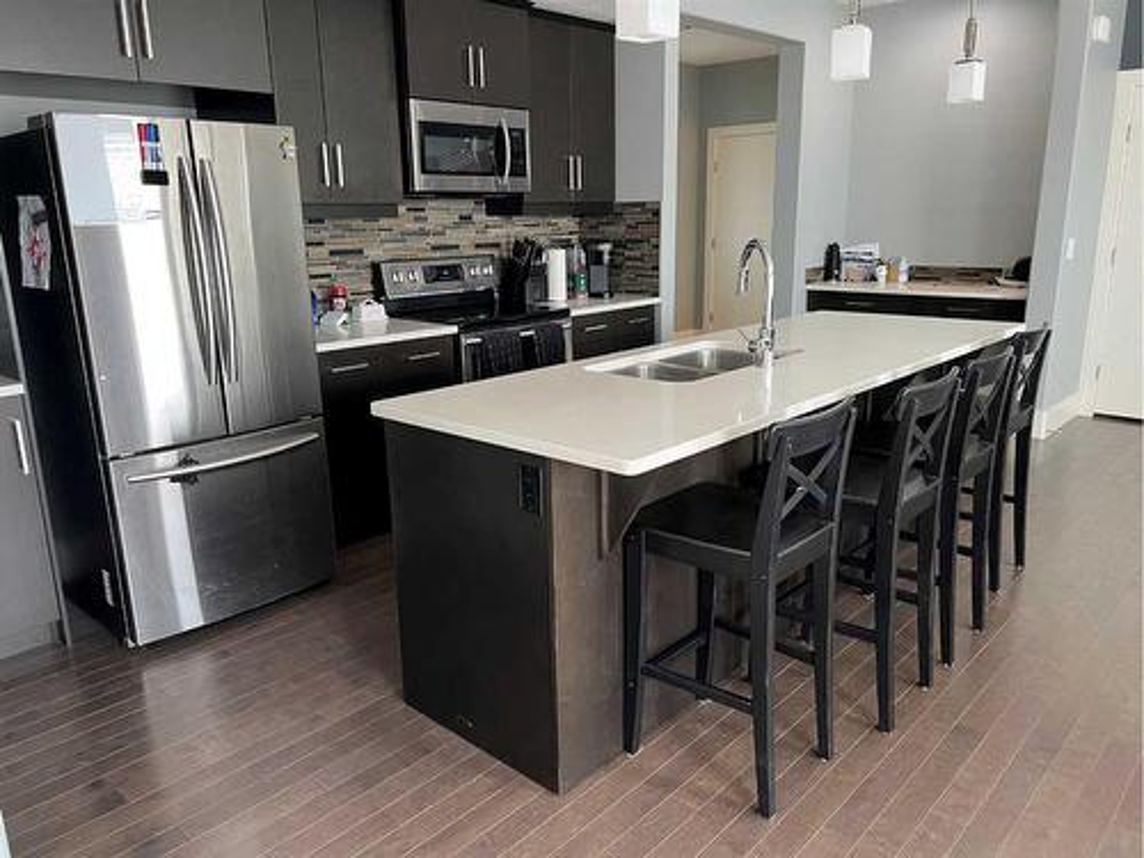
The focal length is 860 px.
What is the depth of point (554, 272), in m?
4.949
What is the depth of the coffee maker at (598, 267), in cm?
523.8
